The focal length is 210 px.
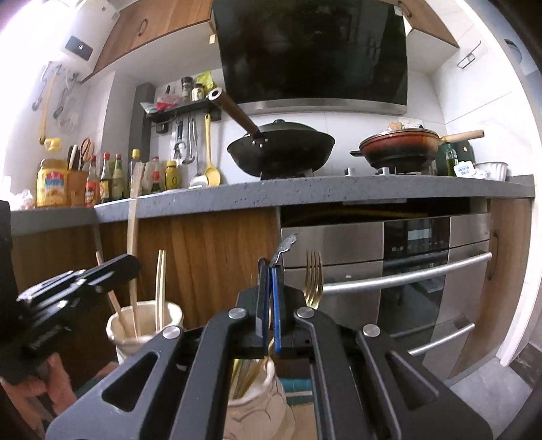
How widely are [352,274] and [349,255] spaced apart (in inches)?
1.54

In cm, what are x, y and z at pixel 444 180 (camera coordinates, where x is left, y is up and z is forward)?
(-36.5, 8.6, 31.0)

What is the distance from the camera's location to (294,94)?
81.9 cm

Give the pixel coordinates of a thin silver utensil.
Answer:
[284,249]

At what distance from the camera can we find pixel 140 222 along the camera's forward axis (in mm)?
402

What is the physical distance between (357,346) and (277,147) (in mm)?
544

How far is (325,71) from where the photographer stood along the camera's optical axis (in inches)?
28.76

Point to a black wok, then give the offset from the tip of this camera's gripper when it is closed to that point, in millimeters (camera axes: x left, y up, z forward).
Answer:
[280, 149], offset (-34, 236, 422)

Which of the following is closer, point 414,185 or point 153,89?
point 414,185

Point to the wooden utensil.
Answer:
(132,237)

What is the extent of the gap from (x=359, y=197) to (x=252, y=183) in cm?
18.4

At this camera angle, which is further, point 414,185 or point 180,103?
point 180,103

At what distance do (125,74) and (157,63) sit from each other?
218mm

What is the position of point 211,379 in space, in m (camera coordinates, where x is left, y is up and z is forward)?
(0.016, -0.046, 0.046)

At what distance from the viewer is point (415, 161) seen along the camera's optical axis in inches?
21.32

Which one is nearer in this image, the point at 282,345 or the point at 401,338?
the point at 282,345

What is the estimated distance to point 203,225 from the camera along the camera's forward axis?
390 millimetres

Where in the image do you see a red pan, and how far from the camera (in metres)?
[399, 146], 0.527 metres

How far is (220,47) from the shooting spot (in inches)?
26.02

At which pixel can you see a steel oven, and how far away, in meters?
(406, 257), 0.359 meters

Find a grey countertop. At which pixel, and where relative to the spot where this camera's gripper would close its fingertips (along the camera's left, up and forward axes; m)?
(304,193), offset (-0.059, 0.084, 0.211)

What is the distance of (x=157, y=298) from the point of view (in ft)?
0.630

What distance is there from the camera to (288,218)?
1.308ft
